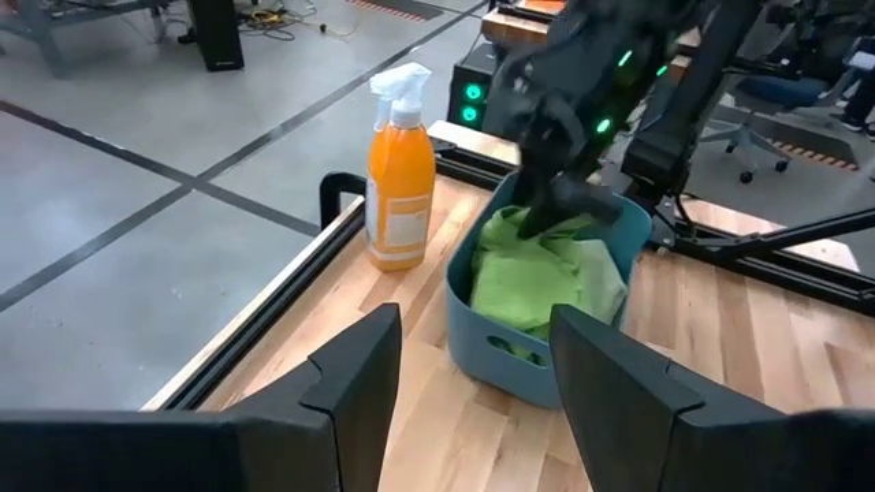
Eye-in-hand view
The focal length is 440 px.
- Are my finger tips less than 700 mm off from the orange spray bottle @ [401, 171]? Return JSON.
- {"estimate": true}
